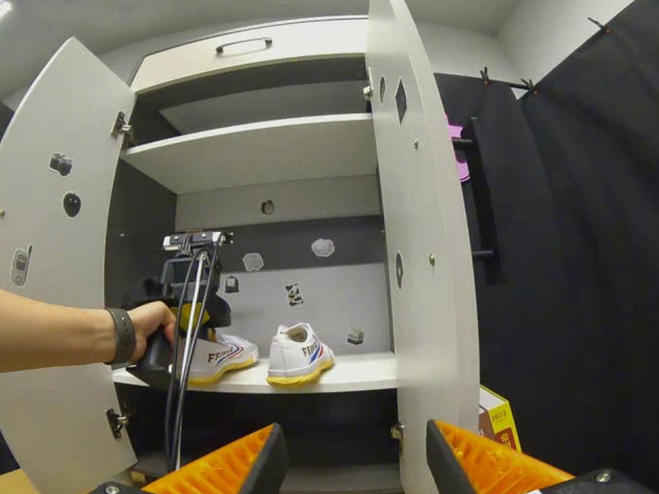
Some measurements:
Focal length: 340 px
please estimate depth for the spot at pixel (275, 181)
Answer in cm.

That's 79.5 cm.

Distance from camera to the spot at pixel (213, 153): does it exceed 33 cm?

yep

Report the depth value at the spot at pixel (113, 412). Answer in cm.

Estimated at 40.8 cm.

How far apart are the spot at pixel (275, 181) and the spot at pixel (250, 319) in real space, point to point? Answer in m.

About 0.379 m, straight-line.

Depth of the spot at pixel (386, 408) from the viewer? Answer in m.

The depth is 0.650 m.

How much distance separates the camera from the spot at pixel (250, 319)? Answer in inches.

I'd estimate 28.8 in.

